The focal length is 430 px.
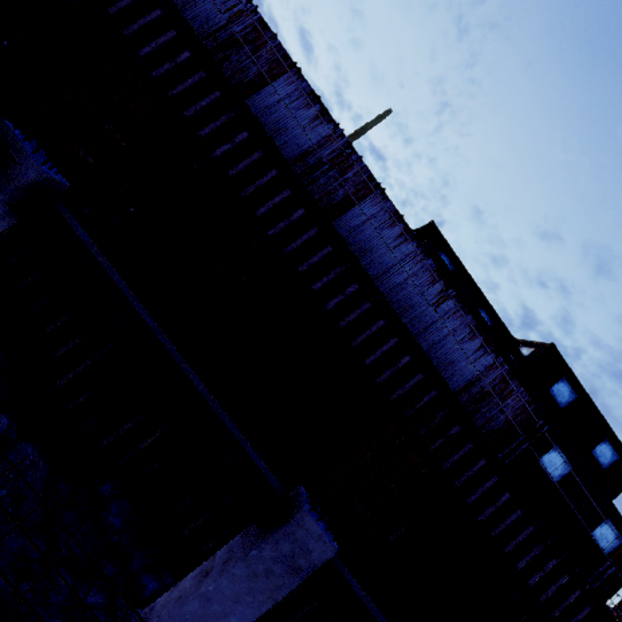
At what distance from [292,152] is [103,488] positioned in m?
9.13

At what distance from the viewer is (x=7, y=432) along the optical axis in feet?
22.6

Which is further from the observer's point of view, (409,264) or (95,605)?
(409,264)

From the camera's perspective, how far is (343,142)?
38.7ft

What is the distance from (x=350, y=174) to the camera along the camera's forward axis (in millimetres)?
11847

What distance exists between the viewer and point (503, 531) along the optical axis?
1001 centimetres

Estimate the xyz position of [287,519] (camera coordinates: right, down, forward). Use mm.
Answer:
(-243, 2259, 4708)

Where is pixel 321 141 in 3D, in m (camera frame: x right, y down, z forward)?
(0.30, -4.68, 11.74)

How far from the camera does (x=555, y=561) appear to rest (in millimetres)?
10006

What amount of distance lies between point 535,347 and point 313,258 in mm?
10991

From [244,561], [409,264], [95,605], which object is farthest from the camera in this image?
[409,264]

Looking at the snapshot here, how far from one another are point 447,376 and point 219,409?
893 centimetres

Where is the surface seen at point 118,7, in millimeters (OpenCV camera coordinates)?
(-3909, -6214, 8787)

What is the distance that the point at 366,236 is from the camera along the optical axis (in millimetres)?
11908

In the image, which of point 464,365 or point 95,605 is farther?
point 464,365

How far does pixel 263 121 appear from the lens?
37.9 ft

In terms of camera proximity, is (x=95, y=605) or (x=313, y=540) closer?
(x=313, y=540)

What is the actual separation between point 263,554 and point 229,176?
7130mm

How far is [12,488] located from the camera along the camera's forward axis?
682 centimetres

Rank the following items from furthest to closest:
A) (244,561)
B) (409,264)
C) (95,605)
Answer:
(409,264) > (95,605) > (244,561)

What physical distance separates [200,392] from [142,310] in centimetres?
110

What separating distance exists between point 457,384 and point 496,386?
120 centimetres

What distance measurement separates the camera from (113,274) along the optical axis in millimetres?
4674
